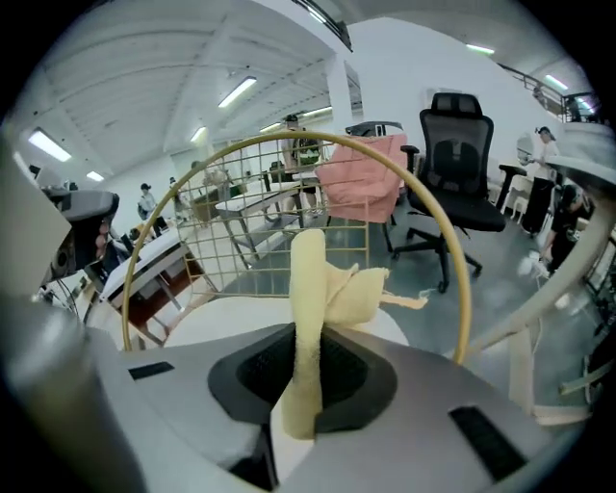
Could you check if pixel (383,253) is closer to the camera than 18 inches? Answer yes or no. No.
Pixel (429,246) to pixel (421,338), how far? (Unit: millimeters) Estimated: 601 millimeters.
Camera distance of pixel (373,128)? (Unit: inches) Depth: 51.8 inches.
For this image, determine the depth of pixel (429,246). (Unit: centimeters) It's 79.9 centimeters away.
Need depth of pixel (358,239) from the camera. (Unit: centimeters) The camera is 123.8 centimeters from pixel (358,239).
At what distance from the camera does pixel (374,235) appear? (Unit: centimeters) It's 123.8 centimeters away.
